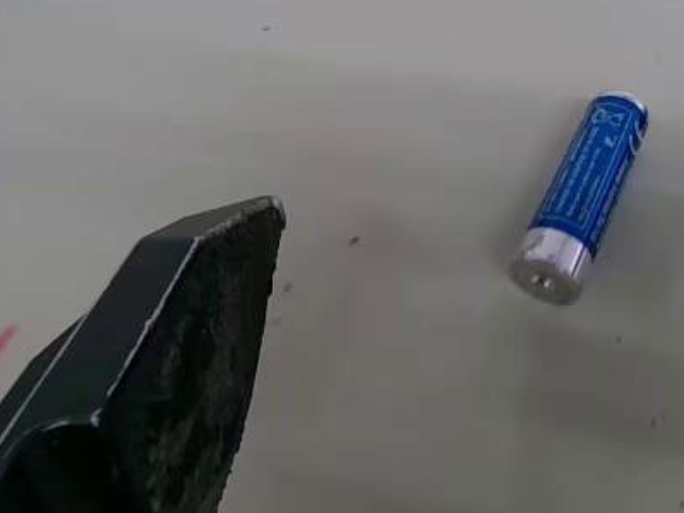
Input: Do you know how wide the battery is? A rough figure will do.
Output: 13 millimetres
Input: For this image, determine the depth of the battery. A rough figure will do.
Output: 133 millimetres
